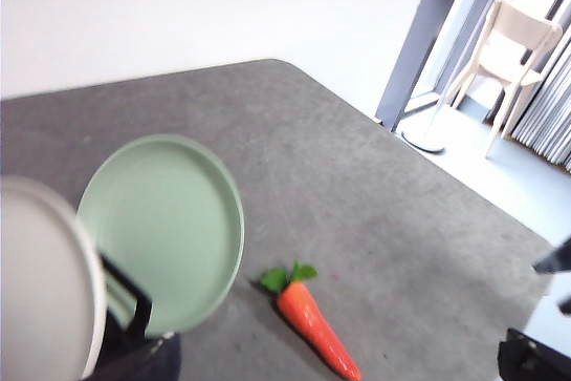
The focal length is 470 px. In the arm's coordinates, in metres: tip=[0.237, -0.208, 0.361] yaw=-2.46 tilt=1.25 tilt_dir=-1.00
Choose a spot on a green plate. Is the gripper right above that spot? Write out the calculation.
Green plate: pixel (163, 233)
Spot straight below the gripper: below the image
Offset right in the image ≈ -0.123 m
Offset up in the image ≈ 0.325 m
Image right, in the arm's axes = (cos(yaw), sin(yaw)) = (cos(-2.46), sin(-2.46)) = (-0.777, -0.630)
Image up, in the arm's axes = (-sin(yaw), cos(yaw)) = (0.630, -0.777)
Move = offset right × image right + offset up × image up = -0.123 × (-0.777, -0.630) + 0.325 × (0.630, -0.777) = (0.300, -0.175) m
Goal = tip + move = (0.237, -0.208) + (0.300, -0.175) = (0.537, -0.383) m
Length of the move = √(0.300² + (-0.175)²) = 0.347 m
Lined up (within 0.02 m)? 0.347 ≥ 0.02, so no
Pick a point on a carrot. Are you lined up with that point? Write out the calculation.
Carrot: pixel (317, 331)
Spot straight below the gripper: below the image
Offset right in the image ≈ 0.067 m
Offset up in the image ≈ 0.276 m
Image right, in the arm's axes = (cos(yaw), sin(yaw)) = (cos(-2.46), sin(-2.46)) = (-0.777, -0.630)
Image up, in the arm's axes = (-sin(yaw), cos(yaw)) = (0.630, -0.777)
Move = offset right × image right + offset up × image up = 0.067 × (-0.777, -0.630) + 0.276 × (0.630, -0.777) = (0.122, -0.257) m
Goal = tip + move = (0.237, -0.208) + (0.122, -0.257) = (0.359, -0.465) m
Length of the move = √(0.122² + (-0.257)²) = 0.284 m
Lined up (within 0.02 m)? 0.284 ≥ 0.02, so no
